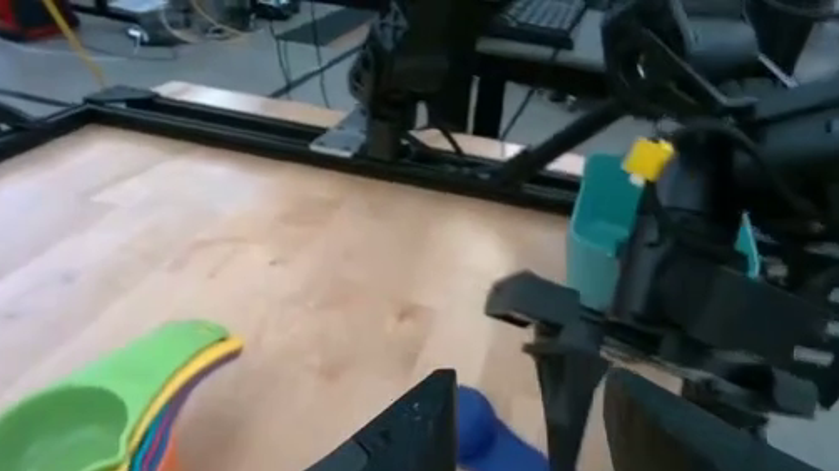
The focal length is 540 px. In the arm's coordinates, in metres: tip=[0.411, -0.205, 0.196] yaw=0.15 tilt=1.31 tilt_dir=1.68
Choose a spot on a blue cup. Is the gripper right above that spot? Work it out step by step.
Blue cup: at (513, 465)
Spot straight below the gripper: below the picture
Offset right in the picture ≈ 0.042 m
Offset up in the picture ≈ 0.134 m
Picture right, in the arm's axes = (cos(yaw), sin(yaw)) = (cos(0.15), sin(0.15)) = (0.989, 0.149)
Picture up, in the arm's axes = (-sin(yaw), cos(yaw)) = (-0.149, 0.989)
Move = offset right · picture right + offset up · picture up = 0.042 · (0.989, 0.149) + 0.134 · (-0.149, 0.989) = (0.022, 0.139) m
Goal = tip + move = (0.411, -0.205) + (0.022, 0.139) = (0.433, -0.066) m
Distance to move = √(0.022² + 0.139²) = 0.141 m
Lined up (within 0.02 m)? 0.141 ≥ 0.02, so no
